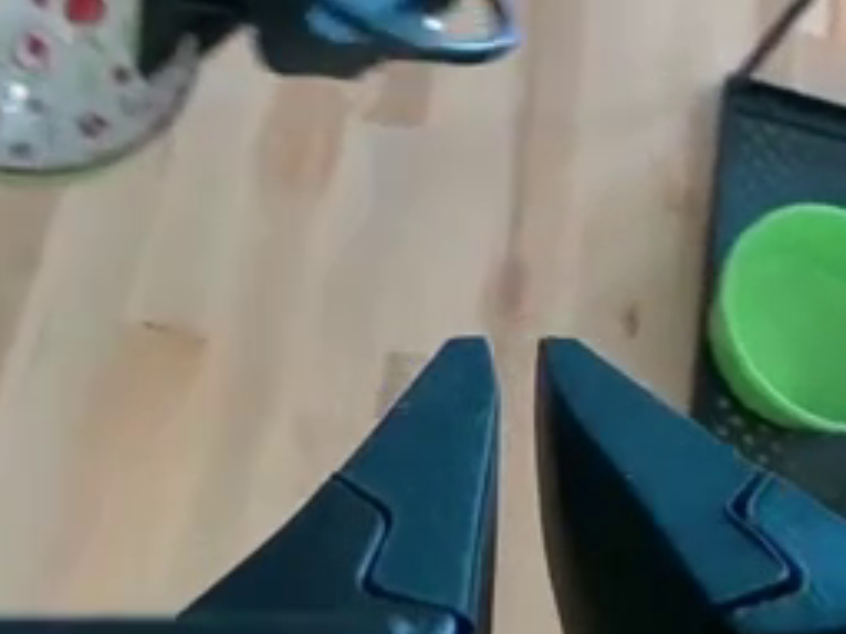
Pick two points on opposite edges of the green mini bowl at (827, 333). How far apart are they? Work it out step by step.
Physical span ≈ 11.6 cm
Opposite edges: (829, 207), (829, 429)
Span in the image = 429 - 207 = 222 px
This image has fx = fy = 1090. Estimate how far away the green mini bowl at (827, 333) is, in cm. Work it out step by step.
Distance = focal length * physical span / span in the image = 1090 * 11.6 / 222 = 57.0 cm
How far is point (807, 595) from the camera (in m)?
0.06
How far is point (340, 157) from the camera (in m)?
0.59
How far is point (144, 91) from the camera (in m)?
0.44
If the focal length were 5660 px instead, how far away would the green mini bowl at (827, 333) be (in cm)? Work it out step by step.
Distance = focal length * physical span / span in the image = 5660 * 11.6 / 222 = 295.7 cm
